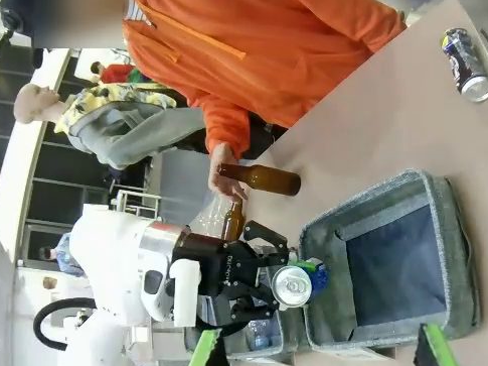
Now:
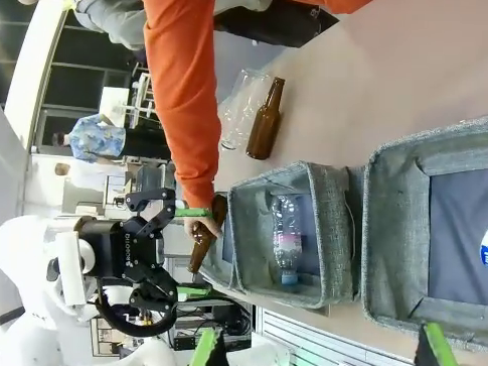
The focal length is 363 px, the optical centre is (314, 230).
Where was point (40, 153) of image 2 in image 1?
[27, 267]
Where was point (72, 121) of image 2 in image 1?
[56, 237]
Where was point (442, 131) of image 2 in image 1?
[339, 206]
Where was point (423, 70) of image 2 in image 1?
[335, 167]
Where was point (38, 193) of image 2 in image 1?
[27, 306]
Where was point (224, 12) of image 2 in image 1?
[192, 134]
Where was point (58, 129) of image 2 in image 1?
[43, 244]
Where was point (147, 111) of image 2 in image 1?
hidden
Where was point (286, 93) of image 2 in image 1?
[246, 199]
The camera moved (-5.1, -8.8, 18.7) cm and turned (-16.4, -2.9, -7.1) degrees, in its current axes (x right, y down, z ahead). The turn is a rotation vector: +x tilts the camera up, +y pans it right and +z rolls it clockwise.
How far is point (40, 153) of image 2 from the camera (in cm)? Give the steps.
Match in image 1: (27, 267)
Lens distortion: too large to triangulate
Depth by eye ~ 436.9 cm
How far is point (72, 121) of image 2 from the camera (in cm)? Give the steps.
Match in image 1: (56, 237)
Lens distortion: too large to triangulate
Depth by eye ~ 457.8 cm
